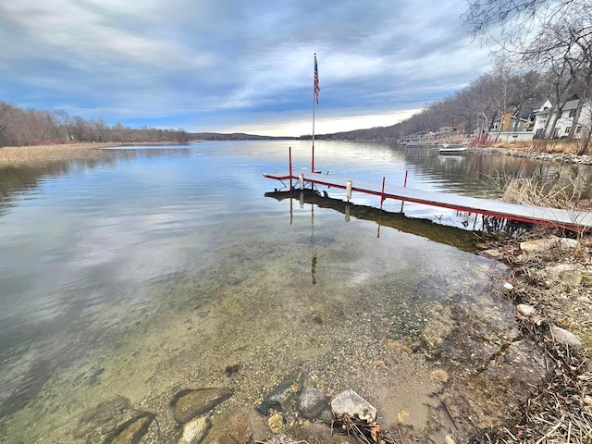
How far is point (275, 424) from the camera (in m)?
2.697
